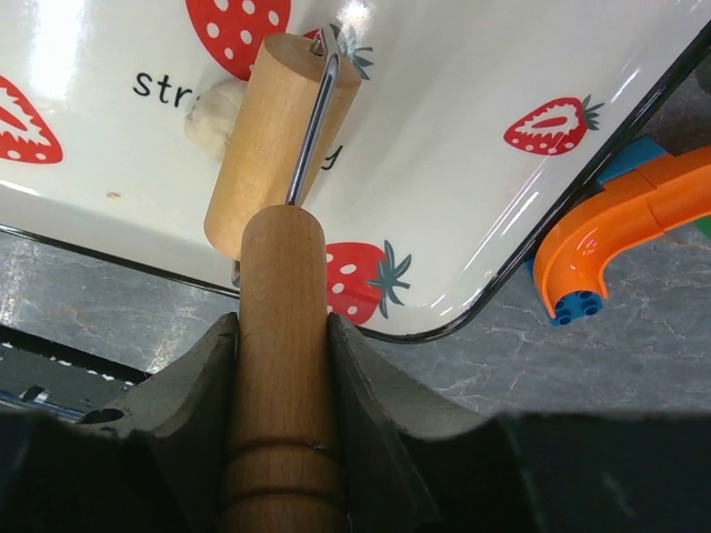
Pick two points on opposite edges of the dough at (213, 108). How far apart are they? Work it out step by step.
Physical size: about 3.3 cm
Opposite edges: (201, 148), (222, 83)
Size in pixels = sqrt((222 - 201)^2 + (148 - 83)^2) = 68 px
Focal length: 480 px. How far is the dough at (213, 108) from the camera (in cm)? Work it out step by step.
Distance = focal length * physical size / size in pixels = 480 * 3.3 / 68 = 23.3 cm
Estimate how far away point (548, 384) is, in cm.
37.8
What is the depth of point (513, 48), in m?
0.222
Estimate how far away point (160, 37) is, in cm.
21.8
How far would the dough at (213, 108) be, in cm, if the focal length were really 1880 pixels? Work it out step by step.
Distance = focal length * physical size / size in pixels = 1880 * 3.3 / 68 = 91.2 cm
